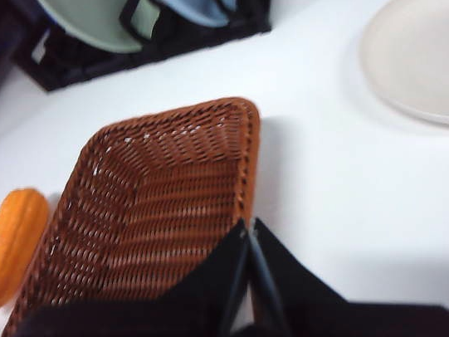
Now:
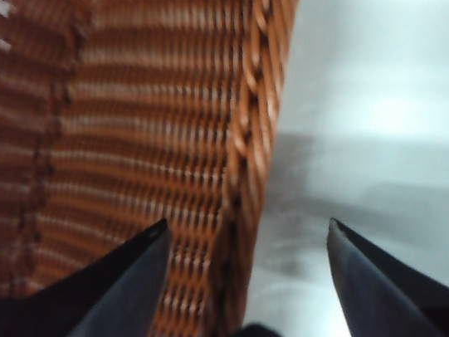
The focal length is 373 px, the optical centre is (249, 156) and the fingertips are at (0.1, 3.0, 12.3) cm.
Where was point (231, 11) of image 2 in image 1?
[227, 165]
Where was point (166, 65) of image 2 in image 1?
[190, 196]
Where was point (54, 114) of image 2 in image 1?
[116, 234]
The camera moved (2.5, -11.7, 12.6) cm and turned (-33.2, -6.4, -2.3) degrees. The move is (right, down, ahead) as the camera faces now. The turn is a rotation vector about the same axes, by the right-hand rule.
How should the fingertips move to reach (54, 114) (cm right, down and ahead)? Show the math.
Match in image 1: (116, 234)
Lens distortion: small
Without the rotation = (116, 234) rotated by (33.2, 6.4, 2.3) degrees = (158, 6)
Shift in y = 6 − 114 = -108 px
Pixels from centre = 6 − 156 = -150 px
Depth = (focal length × move down − pixels from centre × move ahead) / shift = (373 × (-11.7) − (-150) × 12.6) / (-108) = (-4364.1 − (-1890)) / (-108) = -2474.1 / (-108) = 22.9 cm
Right of the camera = (x − centre x) × depth / focal length = (54 − 249) × 22.9 / 373 = -12.0 cm
Down from the camera = (y − centre y) × depth / focal length = (114 − 156) × 22.9 / 373 = -2.6 cm
From the fingertips = (right, down, depth) − fingertips = (-12.0, -2.6, 22.9) − (0.1, 3.0, 12.3) = (-12.1, -5.6, 10.6) cm
Is that point where the fingertips would close? no
